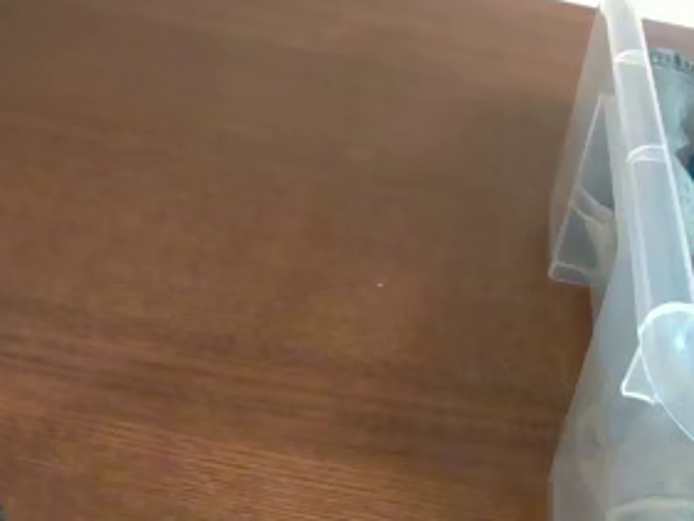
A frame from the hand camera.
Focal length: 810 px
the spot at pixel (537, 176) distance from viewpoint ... 40.7 centimeters
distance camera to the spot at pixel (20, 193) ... 35.9 centimeters
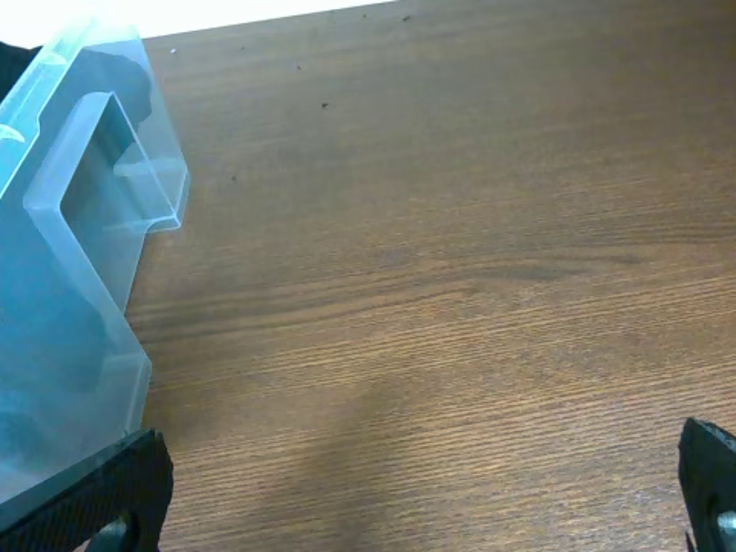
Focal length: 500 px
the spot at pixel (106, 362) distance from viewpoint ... 23.4 centimeters
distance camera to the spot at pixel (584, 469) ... 20.1 centimeters
